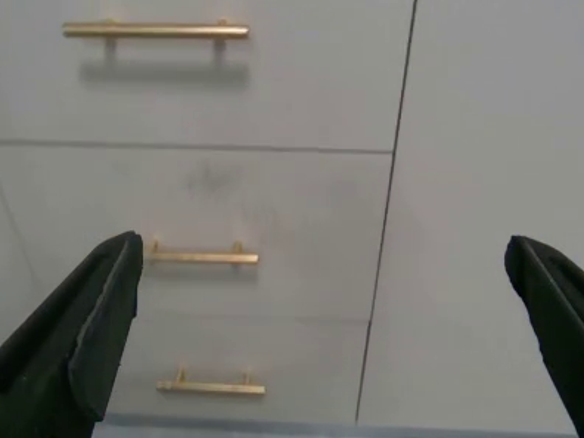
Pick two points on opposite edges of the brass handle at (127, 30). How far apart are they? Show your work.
Actual size ≈ 14.8 cm
Edge pixels: (62, 30), (248, 30)
Size in pixels = 248 - 62 = 186 px
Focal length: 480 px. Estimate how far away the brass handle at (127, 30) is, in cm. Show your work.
Distance from the camera = focal length × actual size / size in pixels = 480 × 14.8 / 186 = 38.2 cm
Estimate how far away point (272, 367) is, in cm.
68.8
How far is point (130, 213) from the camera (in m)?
0.517
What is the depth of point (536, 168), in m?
0.476
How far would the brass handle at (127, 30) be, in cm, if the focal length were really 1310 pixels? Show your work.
Distance from the camera = focal length × actual size / size in pixels = 1310 × 14.8 / 186 = 104.2 cm
